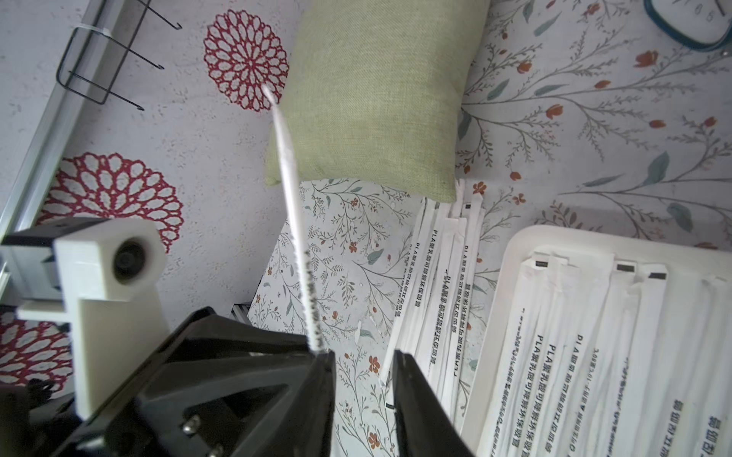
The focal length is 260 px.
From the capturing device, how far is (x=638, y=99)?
9.29 inches

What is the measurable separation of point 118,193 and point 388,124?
0.489 meters

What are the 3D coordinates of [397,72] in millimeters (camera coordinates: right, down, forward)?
(36, -148, 267)

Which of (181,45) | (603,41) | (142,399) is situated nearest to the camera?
(142,399)

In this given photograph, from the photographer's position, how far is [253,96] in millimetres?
550

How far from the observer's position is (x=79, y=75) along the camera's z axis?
14.14 inches

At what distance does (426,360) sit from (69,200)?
0.584 meters

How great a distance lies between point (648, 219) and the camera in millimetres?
212

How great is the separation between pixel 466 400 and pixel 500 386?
0.042 meters

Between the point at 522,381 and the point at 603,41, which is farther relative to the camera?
the point at 603,41

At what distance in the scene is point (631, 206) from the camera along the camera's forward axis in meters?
0.220

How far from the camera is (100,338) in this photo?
11.6 cm

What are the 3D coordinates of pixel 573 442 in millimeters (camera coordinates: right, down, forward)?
(167, 161, 202)

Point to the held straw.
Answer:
[293, 205]

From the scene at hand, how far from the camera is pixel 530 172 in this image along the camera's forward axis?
280mm

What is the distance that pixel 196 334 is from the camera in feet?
0.443

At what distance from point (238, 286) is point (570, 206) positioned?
66.5cm

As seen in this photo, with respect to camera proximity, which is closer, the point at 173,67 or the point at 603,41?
the point at 603,41
